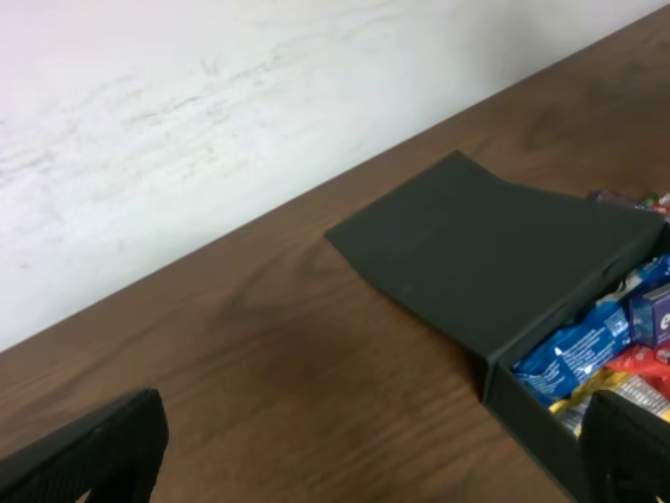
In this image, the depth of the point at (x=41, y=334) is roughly 49.9 centimetres.
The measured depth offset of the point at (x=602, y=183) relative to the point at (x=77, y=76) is 10.2 centimetres.
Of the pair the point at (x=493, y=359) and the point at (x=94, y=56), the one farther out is the point at (x=94, y=56).
